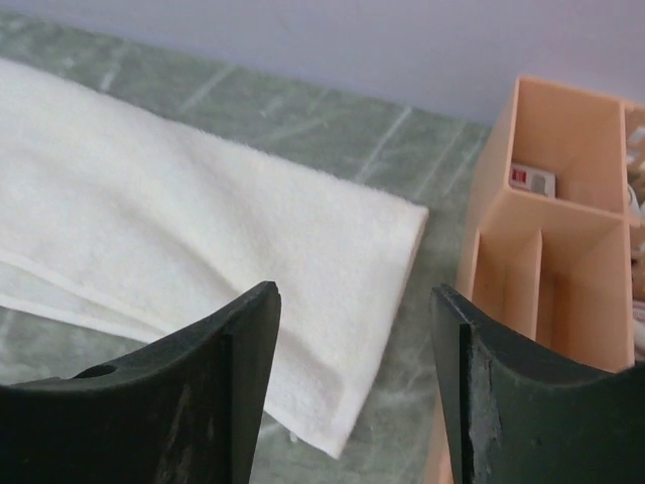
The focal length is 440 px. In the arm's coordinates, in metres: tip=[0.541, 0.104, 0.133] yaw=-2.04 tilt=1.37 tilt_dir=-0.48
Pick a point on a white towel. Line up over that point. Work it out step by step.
White towel: at (118, 219)
Where the gripper would land: (344, 371)
Gap right in the picture ≈ -0.153 m
Gap up in the picture ≈ 0.094 m
Picture right, in the arm's axes = (cos(yaw), sin(yaw)) = (cos(-2.04), sin(-2.04)) = (-0.452, -0.892)
Picture up, in the arm's axes = (-sin(yaw), cos(yaw)) = (0.892, -0.452)
Move = gap right · picture right + gap up · picture up = -0.153 · (-0.452, -0.892) + 0.094 · (0.892, -0.452) = (0.153, 0.094) m
New position = tip + move = (0.541, 0.104) + (0.153, 0.094) = (0.694, 0.198) m
Distance to move = √(0.153² + 0.094²) = 0.180 m
Already lined up (within 0.02 m)? 0.180 ≥ 0.02, so no
